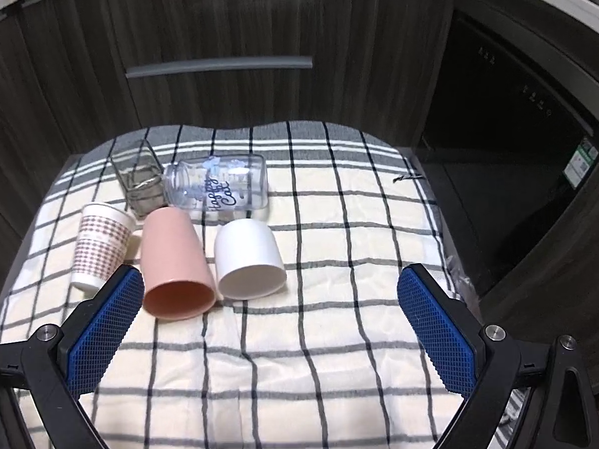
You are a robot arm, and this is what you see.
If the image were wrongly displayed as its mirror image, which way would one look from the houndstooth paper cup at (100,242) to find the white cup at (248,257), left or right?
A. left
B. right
A
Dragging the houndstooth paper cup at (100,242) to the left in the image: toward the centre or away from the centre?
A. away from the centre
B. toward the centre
A
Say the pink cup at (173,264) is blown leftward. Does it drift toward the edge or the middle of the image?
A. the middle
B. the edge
B
